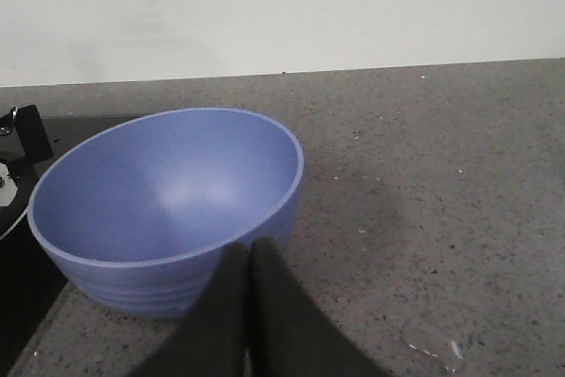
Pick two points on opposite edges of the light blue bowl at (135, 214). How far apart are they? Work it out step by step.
Real span ~ 14.4 cm
Edge pixels: (65, 274), (282, 125)
Span in the image = sqrt((282 - 65)**2 + (274 - 125)**2) = 263 px
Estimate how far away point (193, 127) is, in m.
0.331
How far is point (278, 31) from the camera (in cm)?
54.1
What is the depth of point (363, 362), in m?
0.067
